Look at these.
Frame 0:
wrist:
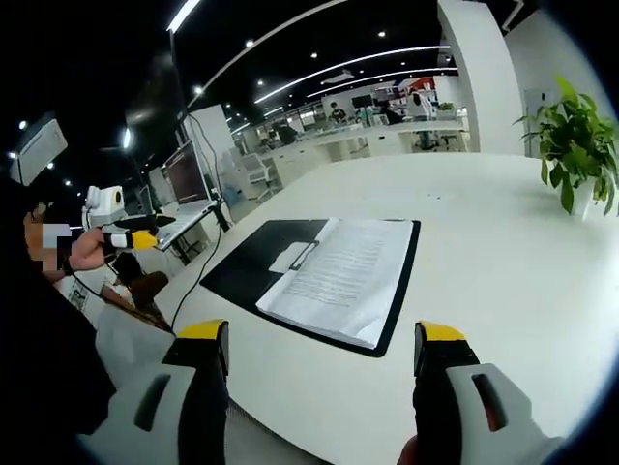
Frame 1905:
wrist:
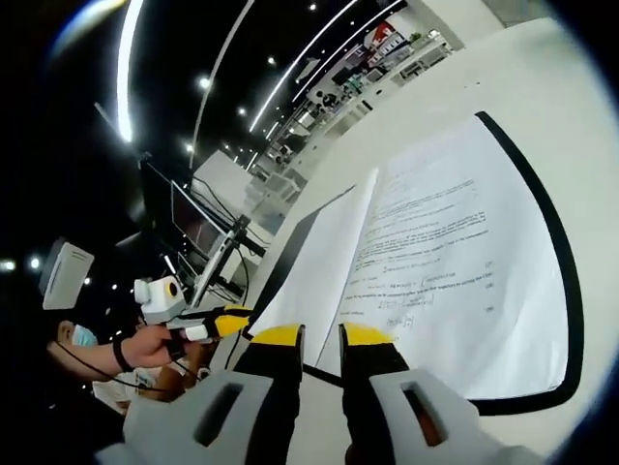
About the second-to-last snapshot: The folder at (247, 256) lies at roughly 0.523 m from the camera.
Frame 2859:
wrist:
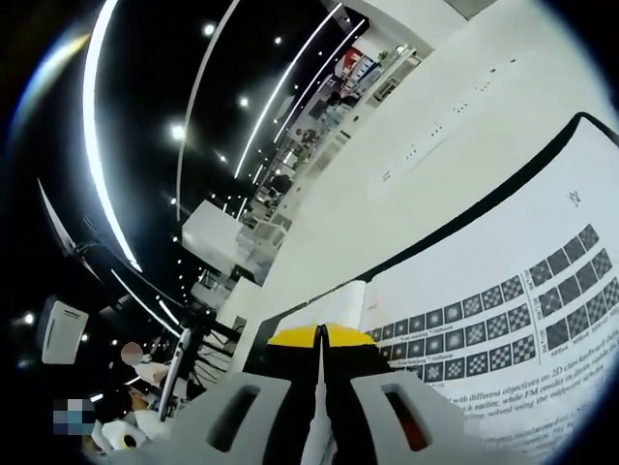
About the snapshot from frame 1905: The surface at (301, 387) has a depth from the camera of 0.161 m.
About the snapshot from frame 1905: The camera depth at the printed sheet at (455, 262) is 0.115 m.
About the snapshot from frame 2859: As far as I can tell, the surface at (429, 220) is 0.112 m from the camera.
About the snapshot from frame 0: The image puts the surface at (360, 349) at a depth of 0.227 m.
